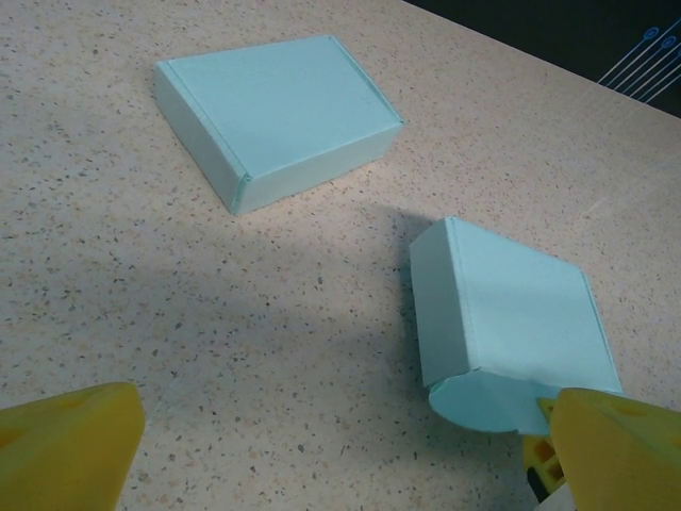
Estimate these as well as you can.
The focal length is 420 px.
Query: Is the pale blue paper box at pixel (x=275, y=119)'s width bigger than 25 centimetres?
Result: no
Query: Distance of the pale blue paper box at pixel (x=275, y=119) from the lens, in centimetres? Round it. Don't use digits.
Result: twenty-eight centimetres
